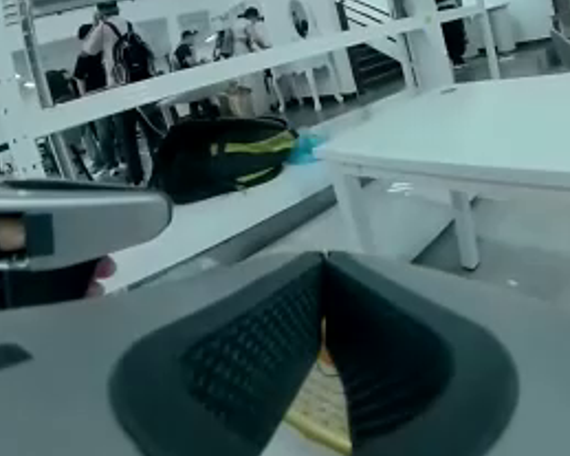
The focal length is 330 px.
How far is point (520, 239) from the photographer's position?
1.306 metres

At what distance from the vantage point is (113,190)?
15.8cm

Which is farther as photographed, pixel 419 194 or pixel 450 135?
pixel 419 194

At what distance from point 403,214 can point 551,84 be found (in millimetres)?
979

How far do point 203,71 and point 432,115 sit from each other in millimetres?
581

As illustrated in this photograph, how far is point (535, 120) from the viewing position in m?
0.499

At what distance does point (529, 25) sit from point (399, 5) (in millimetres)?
3399

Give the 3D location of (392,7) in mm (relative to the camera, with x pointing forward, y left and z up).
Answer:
(1703, -683, 1363)

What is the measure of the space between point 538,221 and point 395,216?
68.3cm

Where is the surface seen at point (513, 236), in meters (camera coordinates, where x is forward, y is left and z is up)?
(1.330, -0.999, -0.106)

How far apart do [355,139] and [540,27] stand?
476.2cm

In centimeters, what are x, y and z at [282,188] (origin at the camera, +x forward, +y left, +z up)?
(96.6, 0.7, 11.1)

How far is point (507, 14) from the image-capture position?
3390 mm

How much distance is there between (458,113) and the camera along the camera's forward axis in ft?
2.267

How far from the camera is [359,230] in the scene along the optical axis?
88.3 cm

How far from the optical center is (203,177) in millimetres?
971

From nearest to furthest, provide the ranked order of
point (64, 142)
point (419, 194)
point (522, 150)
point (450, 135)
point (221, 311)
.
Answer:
point (221, 311), point (522, 150), point (450, 135), point (64, 142), point (419, 194)

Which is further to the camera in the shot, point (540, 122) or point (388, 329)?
point (540, 122)

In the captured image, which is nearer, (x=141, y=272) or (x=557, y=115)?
(x=557, y=115)

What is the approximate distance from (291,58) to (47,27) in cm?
570.2

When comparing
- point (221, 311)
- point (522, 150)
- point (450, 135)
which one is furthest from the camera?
point (450, 135)

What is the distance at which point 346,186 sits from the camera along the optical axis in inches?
32.36

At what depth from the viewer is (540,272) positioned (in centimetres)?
111.2
